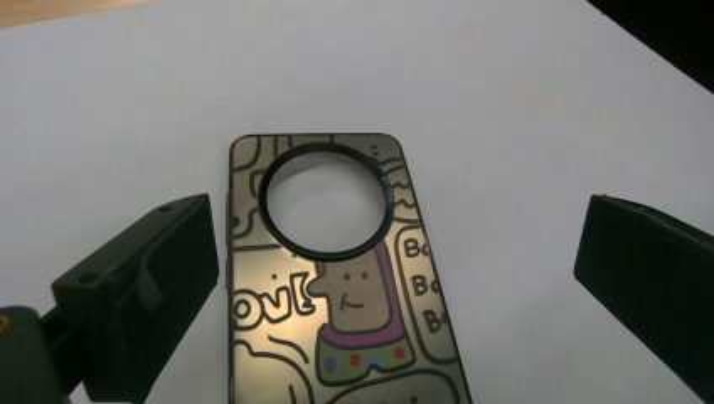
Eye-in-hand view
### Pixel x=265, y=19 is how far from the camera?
22.2 centimeters

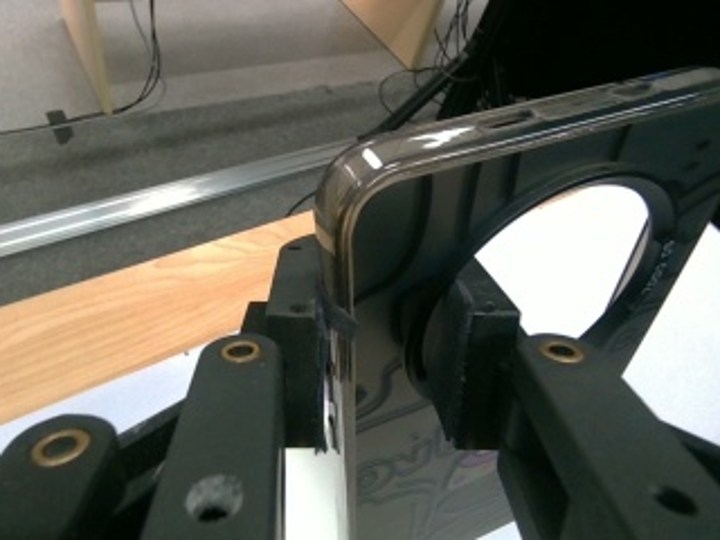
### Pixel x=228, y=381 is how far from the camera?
6.6 centimeters

